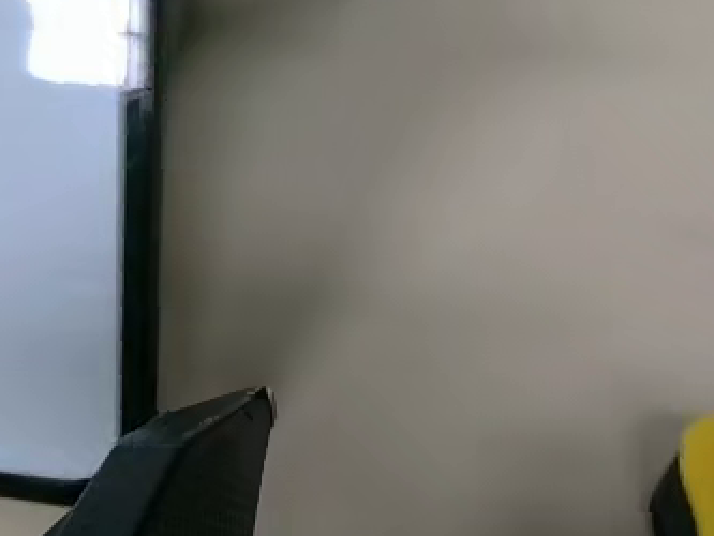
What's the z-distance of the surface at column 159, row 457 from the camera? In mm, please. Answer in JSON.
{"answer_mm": 76}

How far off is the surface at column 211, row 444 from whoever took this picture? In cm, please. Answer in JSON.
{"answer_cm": 8.3}

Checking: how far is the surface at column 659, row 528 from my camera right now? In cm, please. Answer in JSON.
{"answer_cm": 13.4}

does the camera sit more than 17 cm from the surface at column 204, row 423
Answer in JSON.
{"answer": false}

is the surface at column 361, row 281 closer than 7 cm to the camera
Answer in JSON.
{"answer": false}

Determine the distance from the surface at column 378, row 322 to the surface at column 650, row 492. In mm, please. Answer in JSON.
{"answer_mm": 57}

